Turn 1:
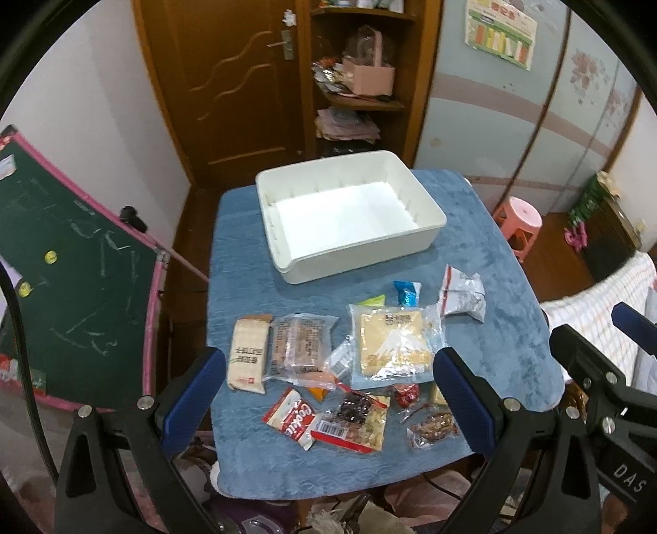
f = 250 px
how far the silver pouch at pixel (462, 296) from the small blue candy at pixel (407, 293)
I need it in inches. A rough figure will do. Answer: 5 inches
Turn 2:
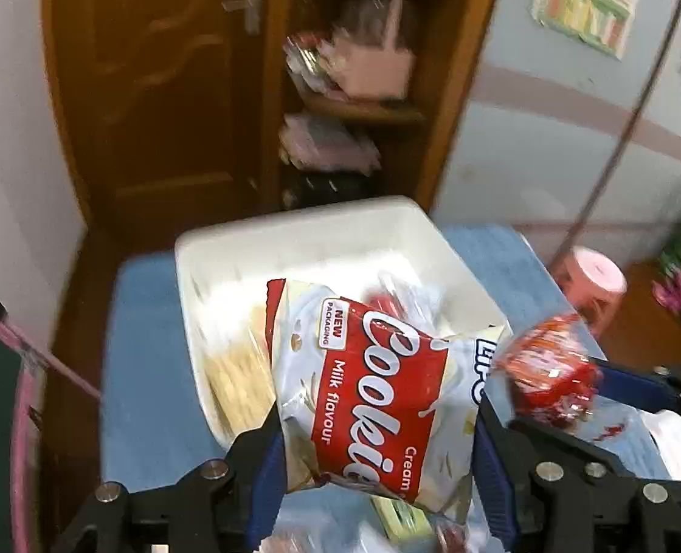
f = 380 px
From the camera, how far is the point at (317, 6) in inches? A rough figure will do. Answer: 43 inches
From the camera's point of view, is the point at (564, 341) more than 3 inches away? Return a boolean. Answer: true
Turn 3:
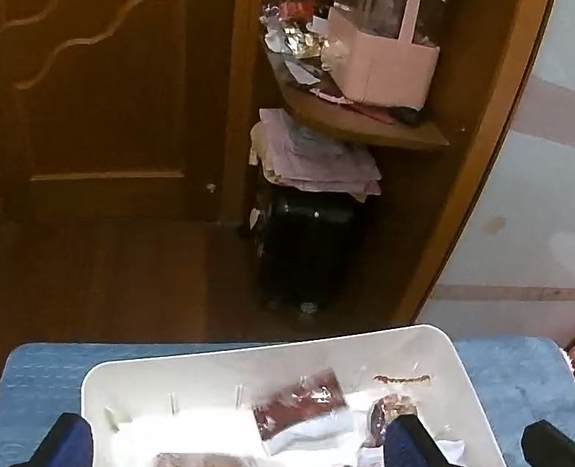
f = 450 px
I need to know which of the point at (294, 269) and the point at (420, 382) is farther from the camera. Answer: the point at (294, 269)
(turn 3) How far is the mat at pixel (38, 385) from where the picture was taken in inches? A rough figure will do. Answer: 15 inches
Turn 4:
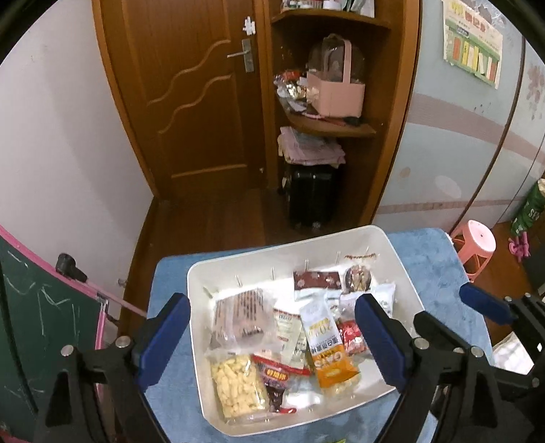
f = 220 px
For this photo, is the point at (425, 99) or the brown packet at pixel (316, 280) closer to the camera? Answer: the brown packet at pixel (316, 280)
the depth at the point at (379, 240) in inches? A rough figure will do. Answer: 14 inches
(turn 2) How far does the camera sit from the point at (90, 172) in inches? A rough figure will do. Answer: 51 inches
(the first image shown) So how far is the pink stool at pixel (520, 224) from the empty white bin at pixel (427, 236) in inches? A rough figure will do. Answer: 47 inches
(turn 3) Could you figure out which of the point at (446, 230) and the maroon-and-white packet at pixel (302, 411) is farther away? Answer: the point at (446, 230)
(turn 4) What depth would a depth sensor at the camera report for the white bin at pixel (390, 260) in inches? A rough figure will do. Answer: 13 inches
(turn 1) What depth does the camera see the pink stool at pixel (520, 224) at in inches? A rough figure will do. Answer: 45 inches
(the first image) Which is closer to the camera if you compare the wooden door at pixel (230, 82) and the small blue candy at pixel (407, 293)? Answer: the small blue candy
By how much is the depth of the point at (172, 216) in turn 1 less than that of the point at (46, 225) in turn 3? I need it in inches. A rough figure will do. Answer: 9 inches
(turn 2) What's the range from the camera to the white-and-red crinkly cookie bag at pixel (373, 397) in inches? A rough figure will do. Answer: 4 inches
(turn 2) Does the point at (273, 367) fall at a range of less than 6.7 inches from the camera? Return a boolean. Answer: true
